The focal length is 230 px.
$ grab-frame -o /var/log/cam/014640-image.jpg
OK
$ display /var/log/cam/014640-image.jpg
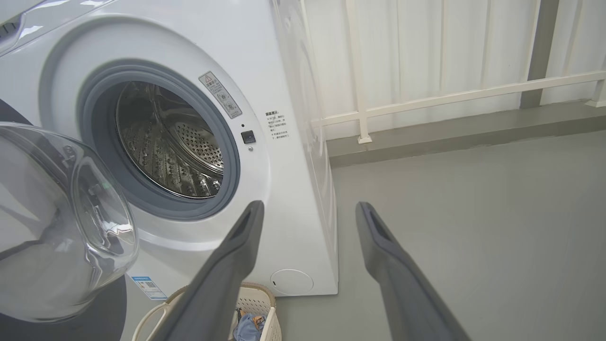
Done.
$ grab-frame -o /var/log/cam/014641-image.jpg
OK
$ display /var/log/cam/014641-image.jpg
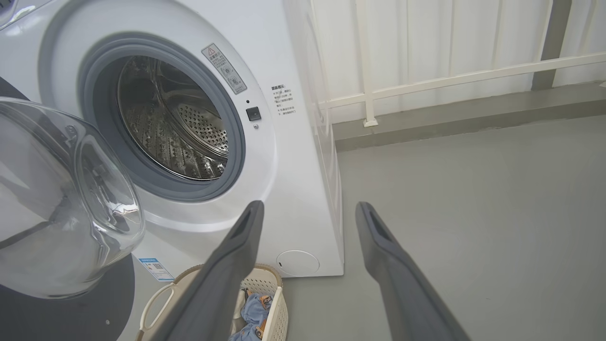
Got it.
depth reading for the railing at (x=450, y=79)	97.6cm
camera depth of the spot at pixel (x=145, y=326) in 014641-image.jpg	45.0cm
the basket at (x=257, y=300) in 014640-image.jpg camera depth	51.9cm
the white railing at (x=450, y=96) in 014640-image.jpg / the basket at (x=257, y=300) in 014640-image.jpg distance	107.8cm
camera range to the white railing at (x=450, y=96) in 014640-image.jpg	100.1cm
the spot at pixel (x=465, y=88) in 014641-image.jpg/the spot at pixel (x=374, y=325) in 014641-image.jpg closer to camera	the spot at pixel (x=374, y=325) in 014641-image.jpg
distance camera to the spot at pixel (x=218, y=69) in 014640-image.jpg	34.6cm
